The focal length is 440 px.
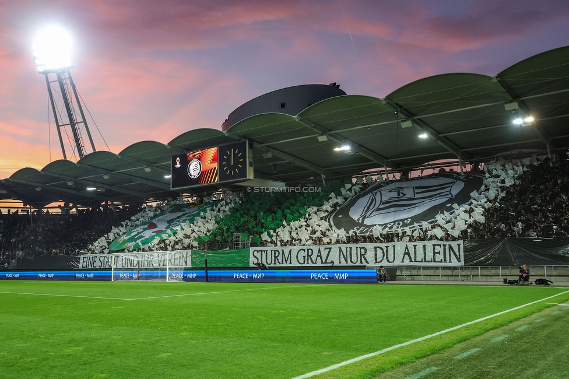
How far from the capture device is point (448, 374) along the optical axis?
4.50 meters

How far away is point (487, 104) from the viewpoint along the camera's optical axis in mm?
23062

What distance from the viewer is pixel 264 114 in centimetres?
2622

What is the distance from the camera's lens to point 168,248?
3872 centimetres

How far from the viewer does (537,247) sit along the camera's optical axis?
72.7ft

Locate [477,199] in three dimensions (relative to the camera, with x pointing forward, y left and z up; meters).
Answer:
(28.41, -12.48, -0.62)

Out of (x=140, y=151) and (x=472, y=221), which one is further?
(x=140, y=151)

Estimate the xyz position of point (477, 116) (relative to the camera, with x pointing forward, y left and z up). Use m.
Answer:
(25.44, -11.18, 4.20)

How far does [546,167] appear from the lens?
26906 millimetres

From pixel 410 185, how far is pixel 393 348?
96.8ft

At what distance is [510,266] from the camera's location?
2280cm

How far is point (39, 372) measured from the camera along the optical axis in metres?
4.81

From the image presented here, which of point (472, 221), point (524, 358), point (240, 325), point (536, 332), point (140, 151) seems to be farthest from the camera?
point (140, 151)

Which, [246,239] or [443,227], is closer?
[443,227]

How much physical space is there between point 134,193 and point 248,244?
20.3 meters

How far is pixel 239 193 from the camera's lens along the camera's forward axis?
143ft

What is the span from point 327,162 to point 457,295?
23.4 metres

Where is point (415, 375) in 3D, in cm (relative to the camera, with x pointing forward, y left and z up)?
(450, -134, -190)

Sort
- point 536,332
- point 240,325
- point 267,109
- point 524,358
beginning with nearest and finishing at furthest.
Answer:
1. point 524,358
2. point 536,332
3. point 240,325
4. point 267,109

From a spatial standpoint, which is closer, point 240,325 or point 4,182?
point 240,325

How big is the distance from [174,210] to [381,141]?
24980 mm

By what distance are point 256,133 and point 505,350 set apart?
80.8 feet

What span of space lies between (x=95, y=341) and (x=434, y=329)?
213 inches
